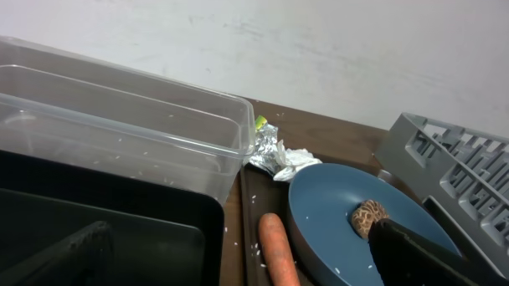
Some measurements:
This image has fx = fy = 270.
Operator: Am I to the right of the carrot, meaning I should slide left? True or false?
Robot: false
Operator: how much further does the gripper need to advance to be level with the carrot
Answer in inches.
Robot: 5.2
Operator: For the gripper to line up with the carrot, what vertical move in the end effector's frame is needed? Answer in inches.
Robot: down 5.5
